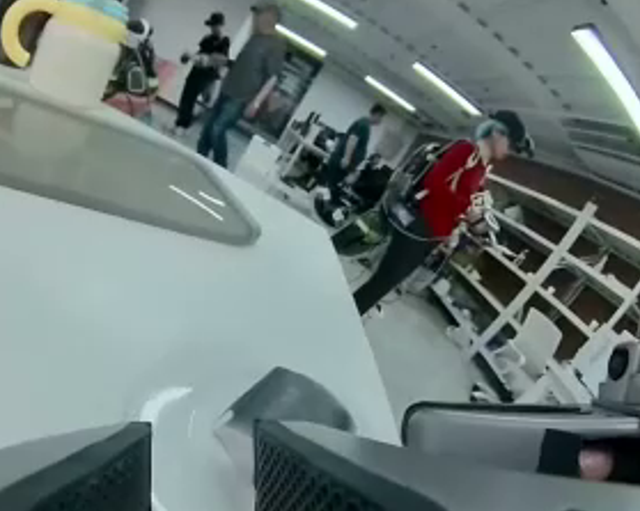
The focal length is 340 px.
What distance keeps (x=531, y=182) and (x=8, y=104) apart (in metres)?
5.537

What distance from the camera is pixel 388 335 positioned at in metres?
2.708

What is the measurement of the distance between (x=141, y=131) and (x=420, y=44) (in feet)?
16.636

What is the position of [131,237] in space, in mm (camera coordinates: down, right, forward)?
(-13, -136, 229)

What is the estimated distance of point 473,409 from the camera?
153 millimetres

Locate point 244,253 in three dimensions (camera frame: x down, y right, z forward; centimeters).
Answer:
(-0.2, -7.2, 33.4)

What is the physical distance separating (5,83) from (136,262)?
373 mm

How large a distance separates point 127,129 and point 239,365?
15.90 inches

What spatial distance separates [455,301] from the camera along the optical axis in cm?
405.5

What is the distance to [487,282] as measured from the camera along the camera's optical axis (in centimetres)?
397.2

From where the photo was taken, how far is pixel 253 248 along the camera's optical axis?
14.05 inches

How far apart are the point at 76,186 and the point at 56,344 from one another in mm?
159

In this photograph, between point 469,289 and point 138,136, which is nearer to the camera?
point 138,136

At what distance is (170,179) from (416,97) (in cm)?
590.9

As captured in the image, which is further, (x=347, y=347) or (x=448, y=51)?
(x=448, y=51)

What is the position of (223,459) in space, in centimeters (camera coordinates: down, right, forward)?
(8.9, -3.7, 13.4)

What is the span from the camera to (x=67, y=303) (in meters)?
0.142

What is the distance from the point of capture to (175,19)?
440.3cm

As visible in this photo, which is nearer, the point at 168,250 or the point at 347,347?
the point at 168,250

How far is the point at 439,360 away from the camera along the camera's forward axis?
114.59 inches

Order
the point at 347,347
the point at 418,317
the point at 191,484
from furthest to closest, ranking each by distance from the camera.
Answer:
the point at 418,317, the point at 347,347, the point at 191,484

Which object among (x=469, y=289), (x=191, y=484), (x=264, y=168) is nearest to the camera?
(x=191, y=484)

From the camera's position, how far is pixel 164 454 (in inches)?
4.58
